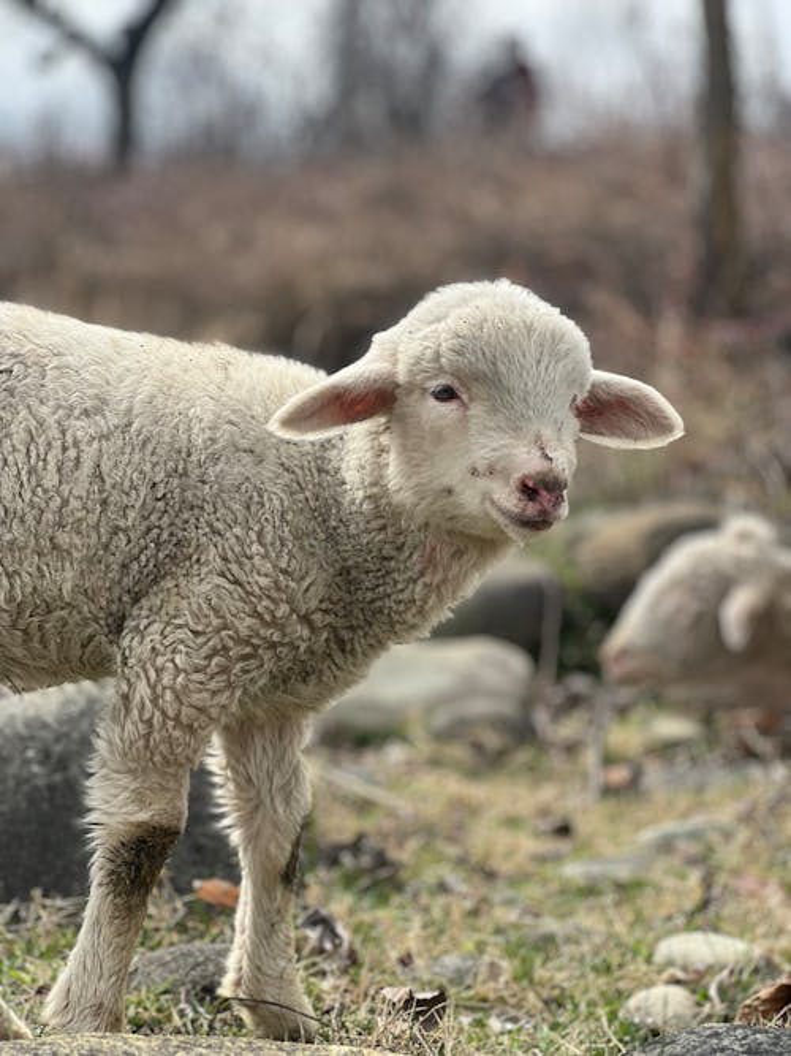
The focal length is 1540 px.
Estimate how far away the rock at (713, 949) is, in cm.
475.8
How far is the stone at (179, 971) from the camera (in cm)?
421.1
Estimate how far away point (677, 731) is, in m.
8.406
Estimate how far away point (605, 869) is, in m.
6.035
